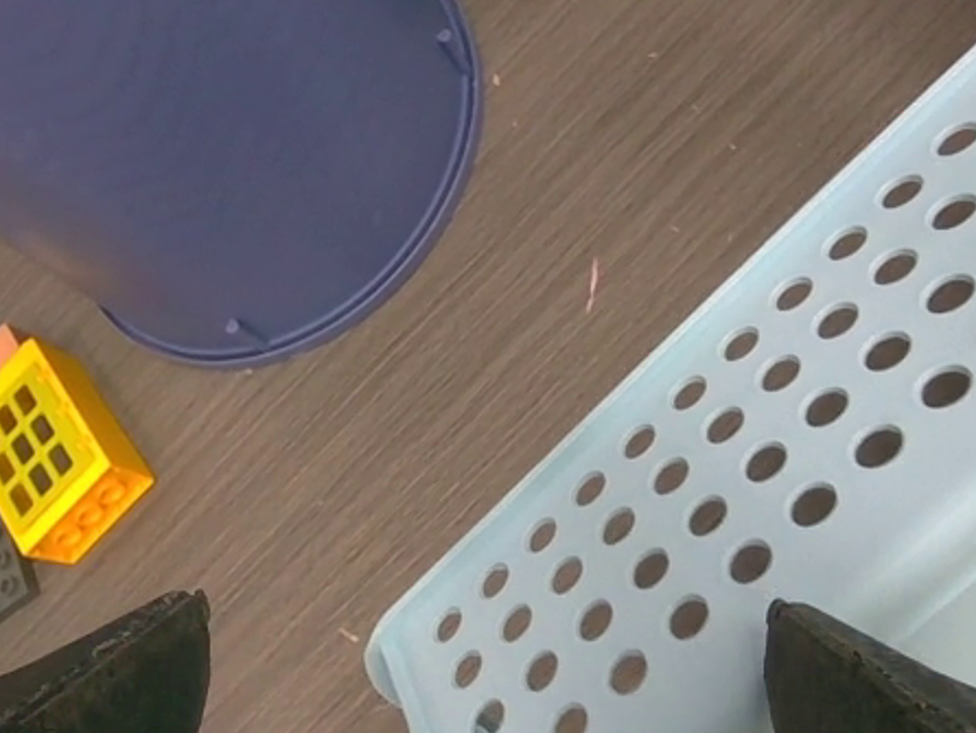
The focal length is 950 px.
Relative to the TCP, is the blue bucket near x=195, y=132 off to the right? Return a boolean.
False

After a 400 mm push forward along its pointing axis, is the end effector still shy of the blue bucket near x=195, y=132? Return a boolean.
False

